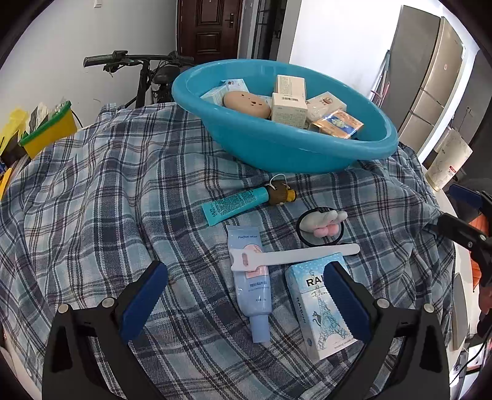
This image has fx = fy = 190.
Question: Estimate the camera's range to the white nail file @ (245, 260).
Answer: 15.9 cm

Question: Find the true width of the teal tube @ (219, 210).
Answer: 2.0 cm

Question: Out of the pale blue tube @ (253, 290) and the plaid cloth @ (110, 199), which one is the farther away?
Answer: The plaid cloth

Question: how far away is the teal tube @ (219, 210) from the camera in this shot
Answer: 19.2 cm

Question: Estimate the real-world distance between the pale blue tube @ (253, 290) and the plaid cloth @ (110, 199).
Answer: 17.4 cm

